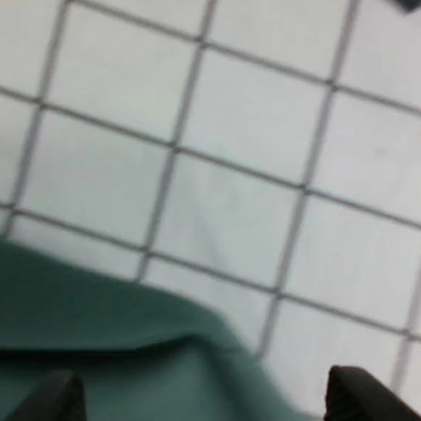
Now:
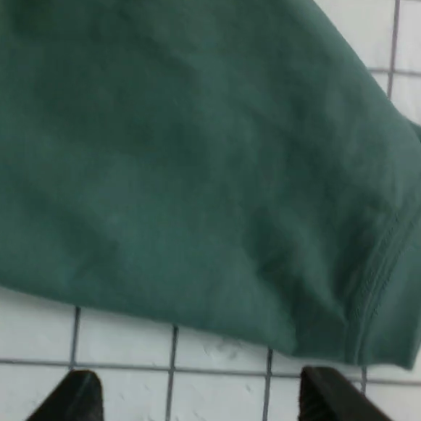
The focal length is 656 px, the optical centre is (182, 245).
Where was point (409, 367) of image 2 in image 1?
out of view
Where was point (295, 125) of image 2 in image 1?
out of view
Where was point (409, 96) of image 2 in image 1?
out of view
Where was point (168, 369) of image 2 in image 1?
out of view
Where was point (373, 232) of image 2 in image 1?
out of view
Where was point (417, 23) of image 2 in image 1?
out of view
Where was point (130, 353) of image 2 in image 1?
out of view
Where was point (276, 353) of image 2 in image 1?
out of view
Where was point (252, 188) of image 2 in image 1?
out of view
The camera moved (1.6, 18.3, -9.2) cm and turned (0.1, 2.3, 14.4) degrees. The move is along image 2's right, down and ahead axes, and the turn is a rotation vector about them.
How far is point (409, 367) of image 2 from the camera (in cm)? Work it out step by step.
In image 1: out of view, so can't triangulate
Depth ≈ 31.5 cm
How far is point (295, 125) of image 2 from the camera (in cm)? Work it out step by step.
In image 1: out of view, so can't triangulate
Depth ≈ 29.0 cm
